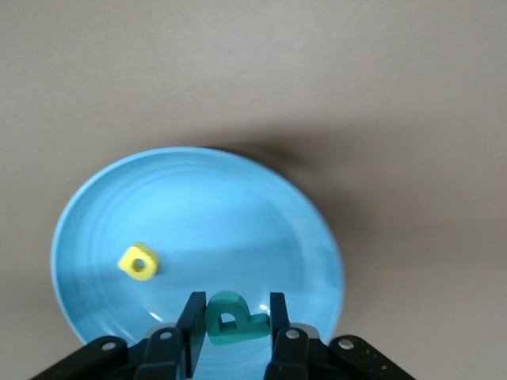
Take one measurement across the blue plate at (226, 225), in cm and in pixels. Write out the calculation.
Actual size ≈ 18.4 cm
Edges: (52, 248), (334, 241)
Apparent size = √((334 − 52)² + (248 − 241)²) = 282 px
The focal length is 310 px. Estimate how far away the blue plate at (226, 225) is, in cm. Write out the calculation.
Distance from the camera = focal length × actual size ÷ apparent size = 310 × 18.4 ÷ 282 = 20.2 cm
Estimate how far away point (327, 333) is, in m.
0.210
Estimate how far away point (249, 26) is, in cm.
18.3
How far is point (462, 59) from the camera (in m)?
0.182
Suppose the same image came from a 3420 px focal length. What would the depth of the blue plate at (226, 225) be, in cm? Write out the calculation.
Distance from the camera = focal length × actual size ÷ apparent size = 3420 × 18.4 ÷ 282 = 223.1 cm
